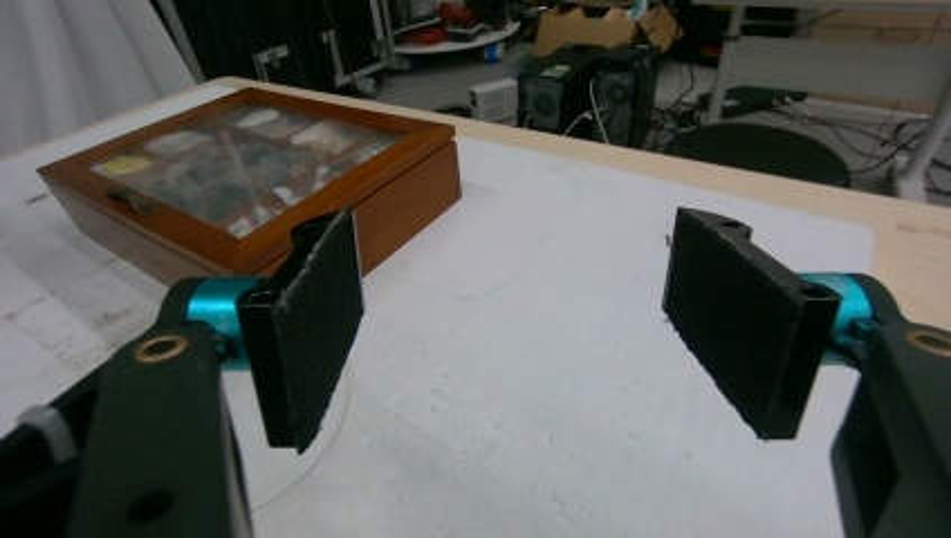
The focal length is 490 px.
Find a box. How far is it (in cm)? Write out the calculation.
Location: (586, 23)
Edges: (538, 29), (675, 24)
Span in pixels = √((675 − 538)² + (29 − 24)²) = 137 px
Physical span ≈ 68.5 cm
Distance = focal length × physical span / span in pixels = 490 × 68.5 / 137 = 245.0 cm
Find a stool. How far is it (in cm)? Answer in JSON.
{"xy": [761, 149], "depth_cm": 90.0}
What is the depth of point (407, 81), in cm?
270.0
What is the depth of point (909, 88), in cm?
138.6
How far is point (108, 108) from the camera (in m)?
1.65
